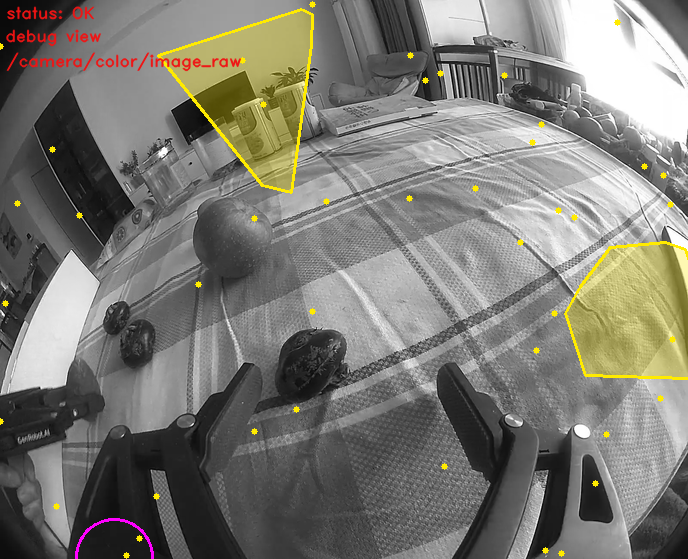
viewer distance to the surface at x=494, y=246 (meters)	0.166
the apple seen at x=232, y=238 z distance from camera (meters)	0.178
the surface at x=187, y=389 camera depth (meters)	0.153
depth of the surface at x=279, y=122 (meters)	0.432
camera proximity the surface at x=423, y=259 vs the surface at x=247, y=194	surface at x=423, y=259
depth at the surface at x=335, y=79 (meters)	2.072
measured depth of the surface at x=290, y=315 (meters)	0.173
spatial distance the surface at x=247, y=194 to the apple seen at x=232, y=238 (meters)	0.198
